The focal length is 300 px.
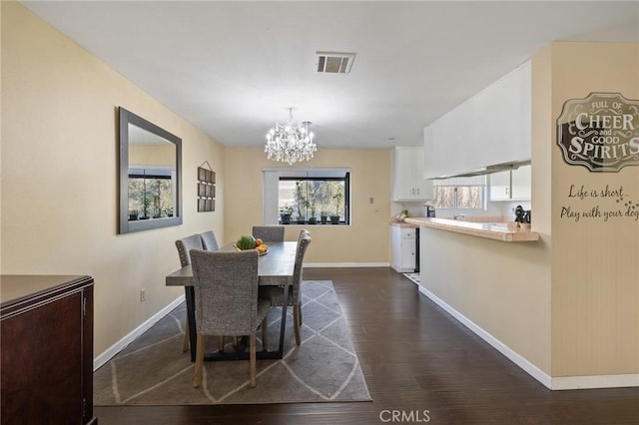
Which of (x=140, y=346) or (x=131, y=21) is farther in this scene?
(x=140, y=346)

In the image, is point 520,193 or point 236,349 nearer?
point 236,349

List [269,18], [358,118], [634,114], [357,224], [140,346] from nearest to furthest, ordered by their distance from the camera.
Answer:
[269,18] < [634,114] < [140,346] < [358,118] < [357,224]

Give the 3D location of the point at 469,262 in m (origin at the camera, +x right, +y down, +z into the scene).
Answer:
(1.57, 0.53, 3.19)

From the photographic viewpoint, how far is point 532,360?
2305 mm

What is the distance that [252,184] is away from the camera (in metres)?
6.22

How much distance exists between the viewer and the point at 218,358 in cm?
250

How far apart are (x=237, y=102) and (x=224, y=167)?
297 centimetres

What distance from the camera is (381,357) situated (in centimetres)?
257

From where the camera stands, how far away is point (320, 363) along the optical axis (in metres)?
2.48

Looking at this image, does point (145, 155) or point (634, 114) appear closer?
point (634, 114)

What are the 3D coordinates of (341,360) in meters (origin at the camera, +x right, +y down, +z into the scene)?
(0.19, 1.23, 2.52)

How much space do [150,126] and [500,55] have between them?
3.26 m

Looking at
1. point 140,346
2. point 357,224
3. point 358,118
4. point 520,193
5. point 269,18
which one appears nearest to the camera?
point 269,18

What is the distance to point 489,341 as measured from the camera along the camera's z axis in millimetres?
2812

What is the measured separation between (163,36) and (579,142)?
298 centimetres

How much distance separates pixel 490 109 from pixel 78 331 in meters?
3.46

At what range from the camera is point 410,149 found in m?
5.98

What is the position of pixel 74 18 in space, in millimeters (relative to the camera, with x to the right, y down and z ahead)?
(-1510, -1197, 1876)

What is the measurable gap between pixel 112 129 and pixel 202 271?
1.56 m

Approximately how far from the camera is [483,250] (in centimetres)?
293

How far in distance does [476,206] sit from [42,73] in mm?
6282

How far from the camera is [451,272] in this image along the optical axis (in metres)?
3.57
